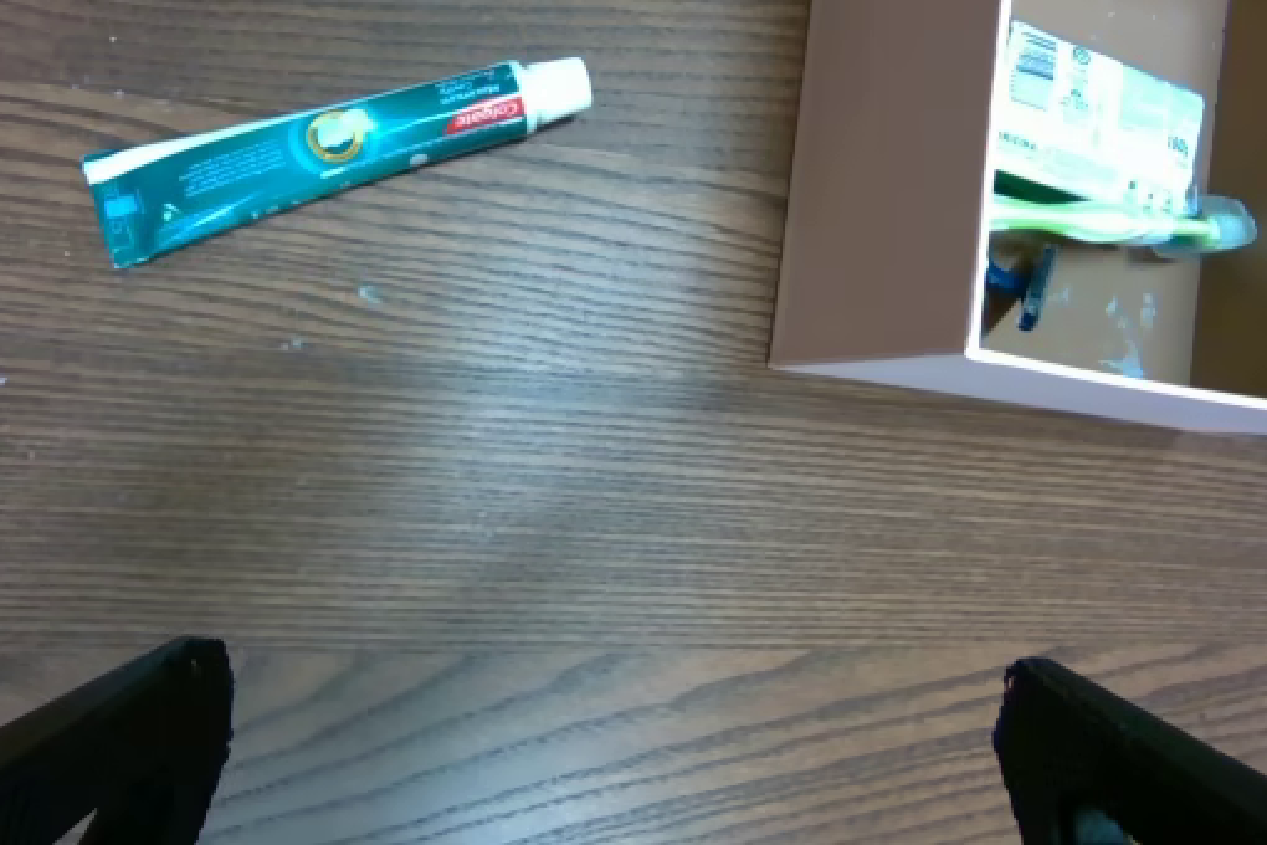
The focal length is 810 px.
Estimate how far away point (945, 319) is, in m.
0.188
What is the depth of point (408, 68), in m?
0.252
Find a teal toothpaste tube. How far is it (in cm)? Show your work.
Location: (185, 187)
Opposite edges: (101, 213), (590, 90)
Span in pixels = sqrt((590 - 101)^2 + (213 - 90)^2) = 504 px
True span ≈ 14.5 cm
Distance from the camera = focal length * true span / span in pixels = 810 * 14.5 / 504 = 23.3 cm
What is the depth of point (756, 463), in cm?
28.0
